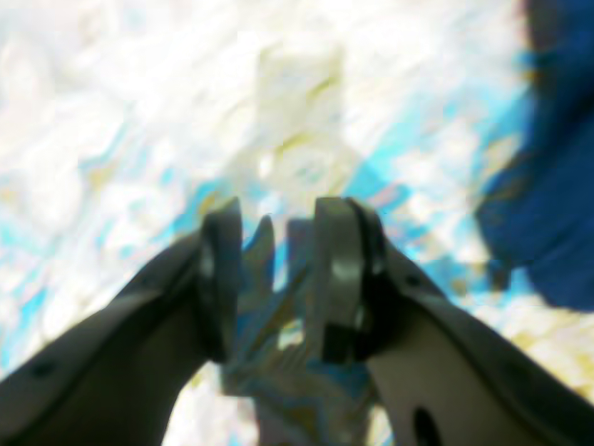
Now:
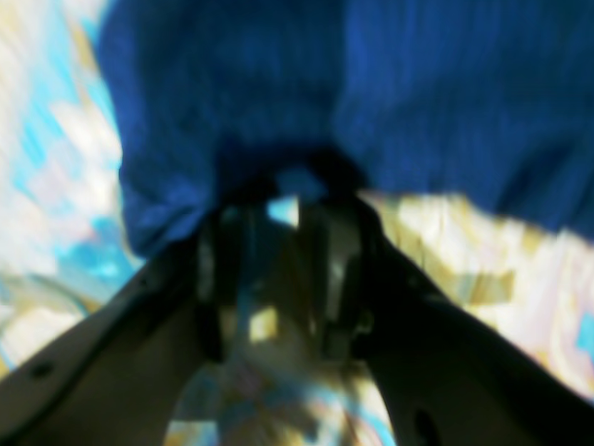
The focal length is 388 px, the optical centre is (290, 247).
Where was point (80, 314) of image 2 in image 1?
hidden
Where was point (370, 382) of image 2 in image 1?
hidden
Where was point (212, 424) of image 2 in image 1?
hidden
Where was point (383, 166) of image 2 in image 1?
out of view
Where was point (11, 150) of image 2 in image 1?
[327, 164]
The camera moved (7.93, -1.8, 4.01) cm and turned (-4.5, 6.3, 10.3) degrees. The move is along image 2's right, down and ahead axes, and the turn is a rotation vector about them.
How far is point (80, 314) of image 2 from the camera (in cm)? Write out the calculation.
Match in image 1: hidden, so can't triangulate
Depth: about 13.4 cm
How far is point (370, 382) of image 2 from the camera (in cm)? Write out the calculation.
Match in image 1: hidden, so can't triangulate
Depth: about 13.7 cm
